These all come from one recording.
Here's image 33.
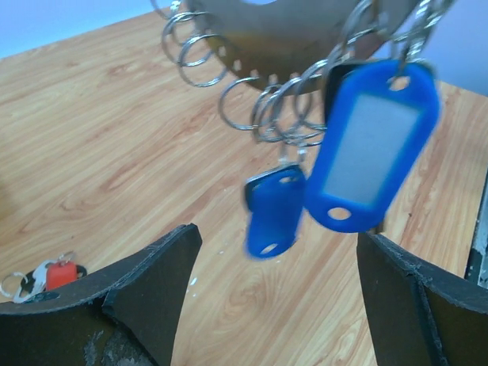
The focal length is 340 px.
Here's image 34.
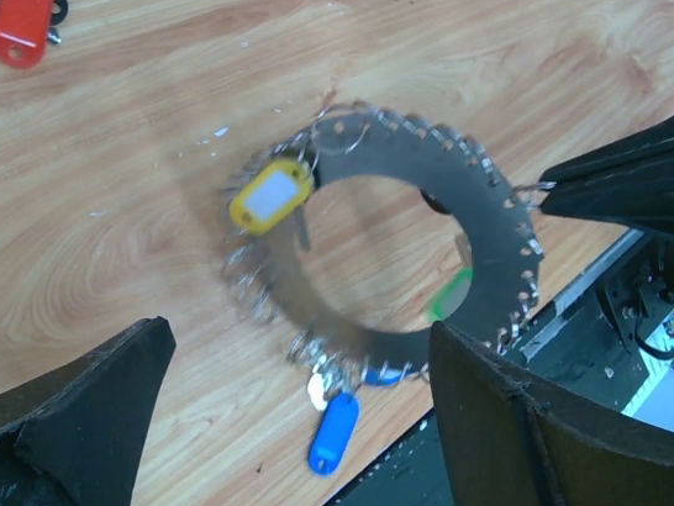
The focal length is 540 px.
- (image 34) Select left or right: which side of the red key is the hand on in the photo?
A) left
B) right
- B)
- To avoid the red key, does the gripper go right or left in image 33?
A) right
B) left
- A)
